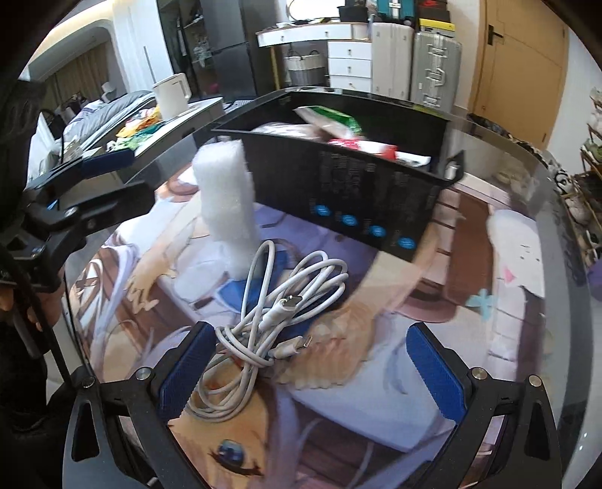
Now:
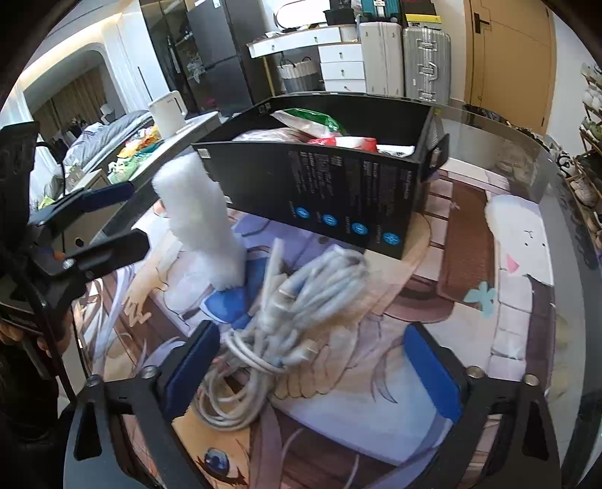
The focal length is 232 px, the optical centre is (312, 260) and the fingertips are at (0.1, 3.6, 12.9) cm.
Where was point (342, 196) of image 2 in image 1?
[366, 200]
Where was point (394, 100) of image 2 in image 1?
[415, 111]
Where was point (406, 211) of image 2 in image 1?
[425, 221]
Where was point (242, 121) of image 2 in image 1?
[261, 112]
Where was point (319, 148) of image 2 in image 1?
[343, 150]
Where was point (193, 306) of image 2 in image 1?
[205, 295]
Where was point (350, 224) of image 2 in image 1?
[369, 226]
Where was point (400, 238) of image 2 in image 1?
[415, 243]
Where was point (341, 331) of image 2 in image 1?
[355, 326]
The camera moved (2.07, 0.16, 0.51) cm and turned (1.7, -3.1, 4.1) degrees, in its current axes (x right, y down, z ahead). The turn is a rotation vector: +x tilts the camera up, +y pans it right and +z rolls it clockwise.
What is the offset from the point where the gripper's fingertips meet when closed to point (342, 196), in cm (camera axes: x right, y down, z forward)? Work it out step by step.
Same point in image 1: (366, 200)
Lens distortion: small
Corrected for the turn = (366, 200) rotated by (-1.7, 3.1, -4.1) degrees = (375, 202)
Disparity in x = 375 - 342 = 33 px
Pixels from centre = 375 - 312 = 63 px
Depth = (focal length * move right - pixels from centre * move ahead) / disparity = (232 * 2.07 - 63 * 0.51) / 33 = (480.24 - 32.13) / 33 = 448.11 / 33 = 13.6 cm
Right of the camera ≈ 1.9 cm
Down from the camera ≈ -3.9 cm
From the fingertips = (right, down, depth) - fingertips = (1.9, -3.9, 13.6) - (0.1, 3.6, 12.9) = (1.8, -7.5, 0.7) cm
Would closing now pinch that exact spot? no
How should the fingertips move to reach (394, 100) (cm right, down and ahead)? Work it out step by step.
Same point in image 1: (415, 111)
Lens distortion: too large to triangulate
Depth ≈ 15.7 cm
Right of the camera ≈ 7.2 cm
Down from the camera ≈ -13.9 cm
From the fingertips = (right, down, depth) - fingertips = (7.2, -13.9, 15.7) - (0.1, 3.6, 12.9) = (7.1, -17.5, 2.8) cm
Would closing now pinch that exact spot? no
